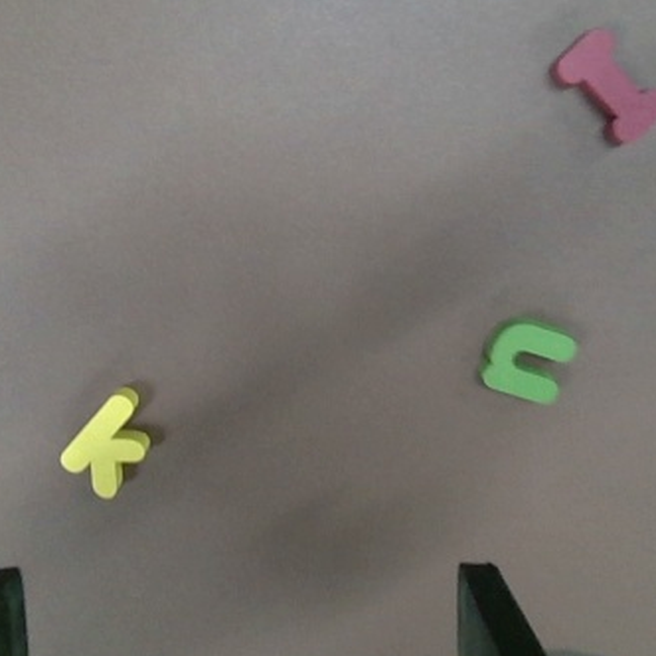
**Looking at this image, which object is farther from the gripper's fingertips: the pink letter seen at 611,87 or the yellow letter seen at 105,443?**
The pink letter

**Is the loose green letter seen at 508,352 positioned to the left of the end effector? True or false?**
False

**Against the pink letter seen at 611,87, is the loose green letter seen at 508,352 down or up in the picture?**
Down

